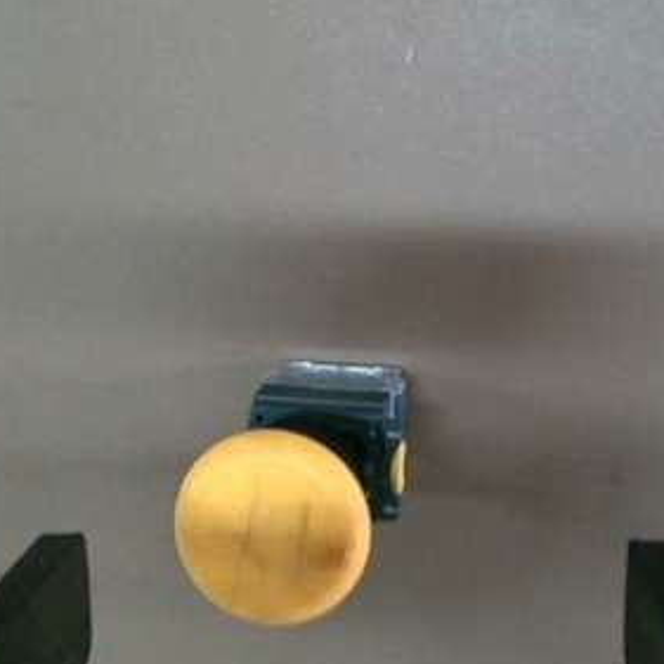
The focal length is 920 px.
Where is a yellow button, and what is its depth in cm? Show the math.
Location: (270, 511)
Opposite edges: (176, 526), (369, 526)
Size in pixels = 369 - 176 = 193 px
Actual size ≈ 3.8 cm
Distance from the camera = focal length · actual size / size in pixels = 920 · 3.8 / 193 = 18.1 cm
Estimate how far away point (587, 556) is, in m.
0.25
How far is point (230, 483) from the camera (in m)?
0.18
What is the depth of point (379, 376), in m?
0.24
